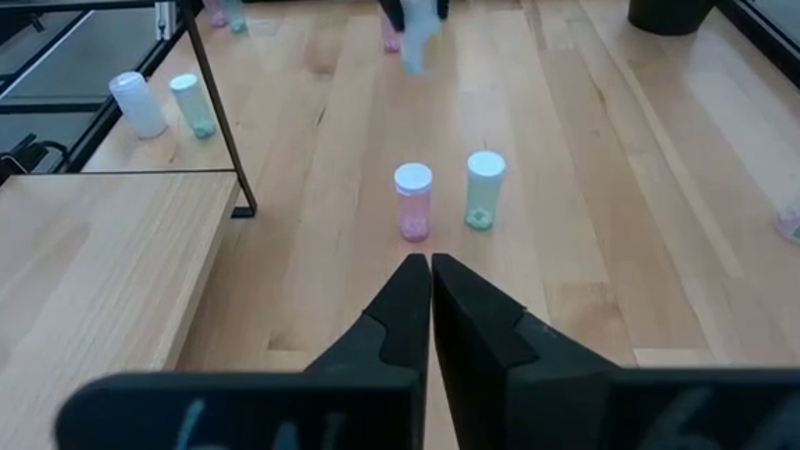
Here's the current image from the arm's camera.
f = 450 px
how far forward must the claw go to be level with the pink bottle at (413,177)
I need it in cm. Answer: 20.5 centimeters ahead.
